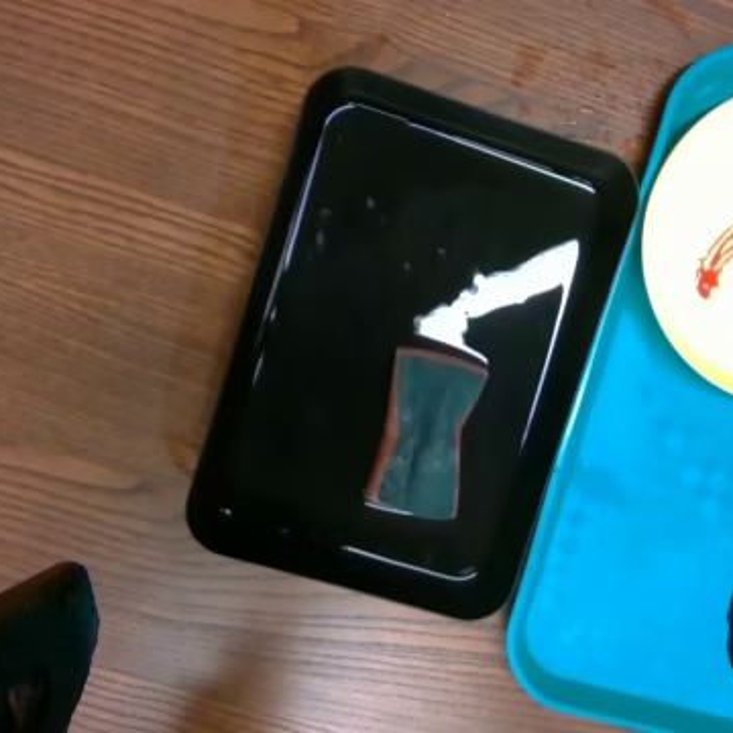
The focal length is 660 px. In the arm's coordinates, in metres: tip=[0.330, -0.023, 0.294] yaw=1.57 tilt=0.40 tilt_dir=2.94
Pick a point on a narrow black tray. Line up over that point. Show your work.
Narrow black tray: at (302, 267)
Where the gripper would land: (373, 390)
Error right in the picture ≈ -0.041 m
Error up in the picture ≈ 0.072 m
Picture right, in the arm's axes = (cos(yaw), sin(yaw)) = (cos(1.57), sin(1.57)) = (0.001, 1.000)
Picture up, in the arm's axes = (-sin(yaw), cos(yaw)) = (-1.000, 0.001)
Move = error right × picture right + error up × picture up = -0.041 × (0.001, 1.000) + 0.072 × (-1.000, 0.001) = (-0.072, -0.041) m
Target = tip + move = (0.330, -0.023) + (-0.072, -0.041) = (0.258, -0.064) m
Distance to move = √((-0.072)² + (-0.041)²) = 0.083 m
Already lined up (within 0.02 m)? 0.083 ≥ 0.02, so no
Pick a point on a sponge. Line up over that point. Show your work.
Sponge: at (424, 426)
Where the gripper would land: (373, 390)
Error right in the picture ≈ 0.031 m
Error up in the picture ≈ -0.021 m
Picture right, in the arm's axes = (cos(yaw), sin(yaw)) = (cos(1.57), sin(1.57)) = (0.001, 1.000)
Picture up, in the arm's axes = (-sin(yaw), cos(yaw)) = (-1.000, 0.001)
Move = error right × picture right + error up × picture up = 0.031 × (0.001, 1.000) + (-0.021) × (-1.000, 0.001) = (0.021, 0.031) m
Target = tip + move = (0.330, -0.023) + (0.021, 0.031) = (0.351, 0.008) m
Distance to move = √(0.021² + 0.031²) = 0.037 m
Already lined up (within 0.02 m)? 0.037 ≥ 0.02, so no
